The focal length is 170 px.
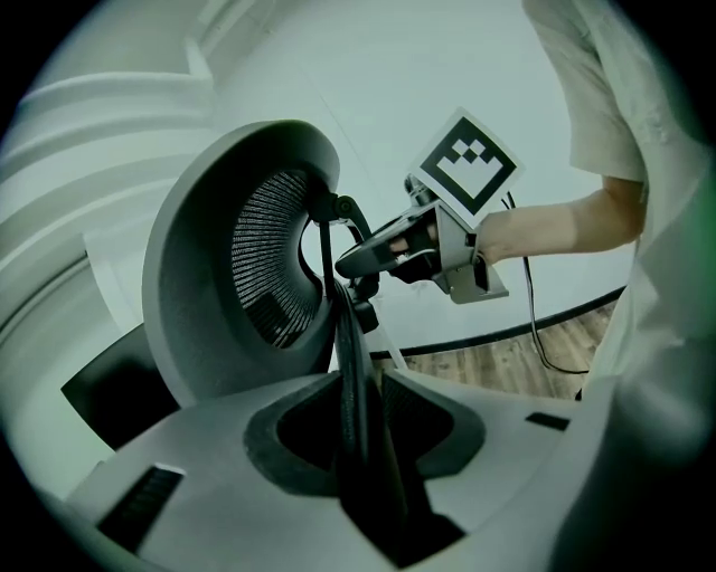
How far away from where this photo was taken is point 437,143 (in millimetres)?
96

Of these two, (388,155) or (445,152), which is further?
(388,155)

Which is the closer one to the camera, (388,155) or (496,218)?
(496,218)

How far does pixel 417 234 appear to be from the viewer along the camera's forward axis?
0.480ft

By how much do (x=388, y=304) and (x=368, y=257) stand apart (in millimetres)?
1002

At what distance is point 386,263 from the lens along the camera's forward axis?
0.528 ft

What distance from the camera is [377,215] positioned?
874 millimetres

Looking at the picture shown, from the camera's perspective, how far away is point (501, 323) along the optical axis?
0.911m

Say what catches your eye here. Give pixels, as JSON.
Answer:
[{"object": "thin dark frame bar", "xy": [349, 368]}]

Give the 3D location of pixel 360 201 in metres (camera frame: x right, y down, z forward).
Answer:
(0.010, -0.461, 0.868)

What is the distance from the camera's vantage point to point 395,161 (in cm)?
70.6

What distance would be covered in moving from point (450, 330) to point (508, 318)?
1.319ft

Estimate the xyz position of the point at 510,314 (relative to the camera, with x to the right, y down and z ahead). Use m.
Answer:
(0.974, 0.188, 0.860)

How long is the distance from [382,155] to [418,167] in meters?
0.824

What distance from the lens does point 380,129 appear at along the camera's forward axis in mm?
635

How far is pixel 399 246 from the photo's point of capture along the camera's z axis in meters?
0.154

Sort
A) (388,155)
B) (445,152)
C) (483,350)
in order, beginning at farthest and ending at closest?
(483,350)
(388,155)
(445,152)

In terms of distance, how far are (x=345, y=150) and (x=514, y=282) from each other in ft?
3.900
